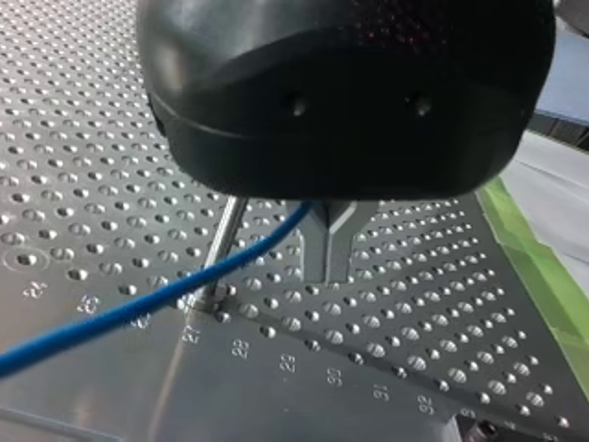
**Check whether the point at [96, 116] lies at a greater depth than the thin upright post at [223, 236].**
Yes.

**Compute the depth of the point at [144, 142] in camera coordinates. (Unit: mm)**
The camera is 341 mm from the point at [144, 142].

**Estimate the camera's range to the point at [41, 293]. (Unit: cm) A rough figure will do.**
21 cm.

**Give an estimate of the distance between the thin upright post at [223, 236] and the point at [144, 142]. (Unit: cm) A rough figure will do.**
15 cm or so.

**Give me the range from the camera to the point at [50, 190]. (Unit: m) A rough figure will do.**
0.26 m or so.

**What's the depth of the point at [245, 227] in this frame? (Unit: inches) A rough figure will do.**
It's about 12 in away.

